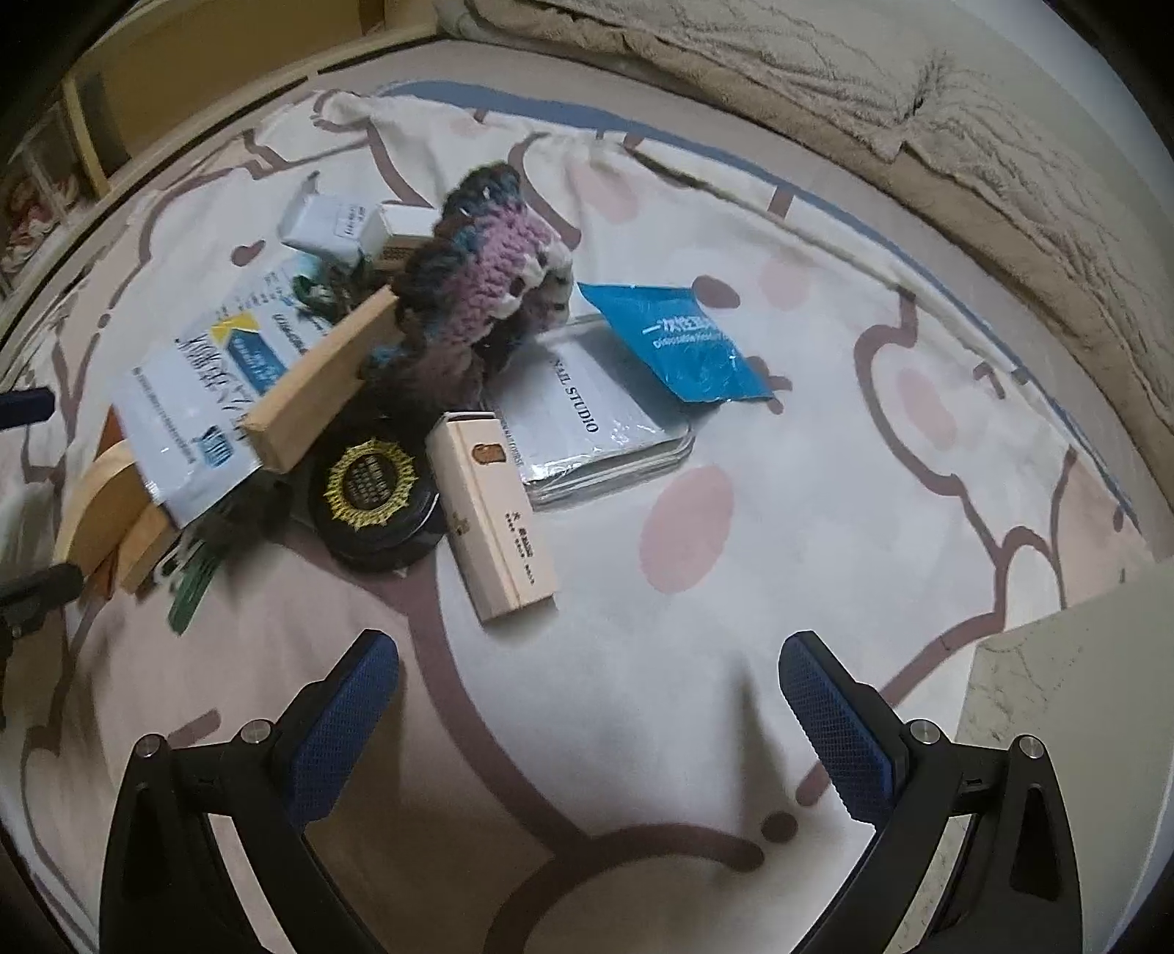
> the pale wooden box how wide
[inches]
0.9
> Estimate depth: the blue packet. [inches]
6.1
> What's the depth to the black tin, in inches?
5.1
